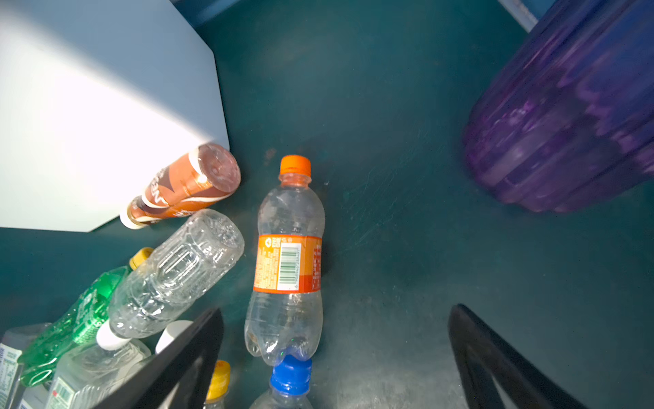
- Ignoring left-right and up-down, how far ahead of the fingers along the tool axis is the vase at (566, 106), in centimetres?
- 4.5 centimetres.
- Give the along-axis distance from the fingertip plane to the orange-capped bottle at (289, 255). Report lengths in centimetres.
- 8.0 centimetres.
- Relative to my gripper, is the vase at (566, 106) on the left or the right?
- Right.
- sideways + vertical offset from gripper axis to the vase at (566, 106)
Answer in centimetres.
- Right 10.9 centimetres / up 7.2 centimetres.
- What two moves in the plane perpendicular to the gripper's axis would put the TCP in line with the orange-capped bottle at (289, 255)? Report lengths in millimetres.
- Left 29 millimetres / down 39 millimetres.
